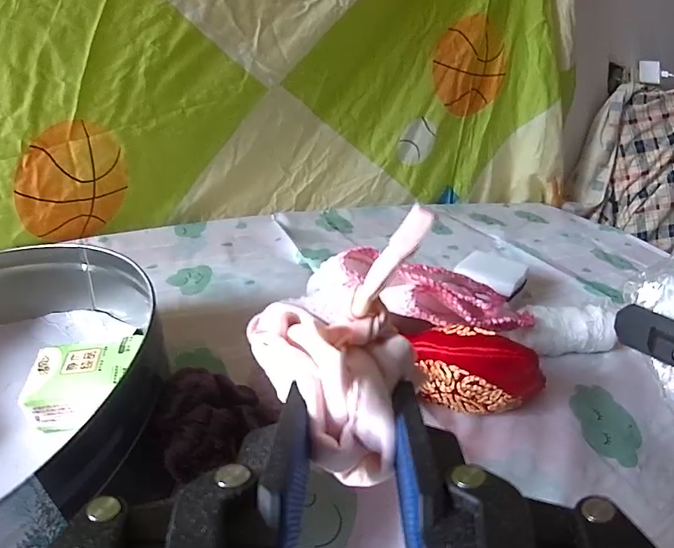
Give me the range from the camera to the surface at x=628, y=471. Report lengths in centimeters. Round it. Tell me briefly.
The depth is 16 centimeters.

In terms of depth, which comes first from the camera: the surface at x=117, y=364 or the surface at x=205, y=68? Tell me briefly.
Going with the surface at x=117, y=364.

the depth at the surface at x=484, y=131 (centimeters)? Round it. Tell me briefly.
About 61 centimeters.

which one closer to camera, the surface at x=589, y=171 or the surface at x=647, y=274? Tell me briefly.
That's the surface at x=647, y=274.

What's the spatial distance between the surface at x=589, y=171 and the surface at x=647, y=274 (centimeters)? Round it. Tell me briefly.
Best guess: 64 centimeters.

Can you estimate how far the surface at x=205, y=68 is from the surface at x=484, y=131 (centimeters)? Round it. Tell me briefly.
Somewhere around 41 centimeters.

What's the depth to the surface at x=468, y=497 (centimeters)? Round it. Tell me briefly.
7 centimeters or so.

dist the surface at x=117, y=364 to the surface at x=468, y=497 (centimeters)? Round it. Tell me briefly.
Just about 18 centimeters.

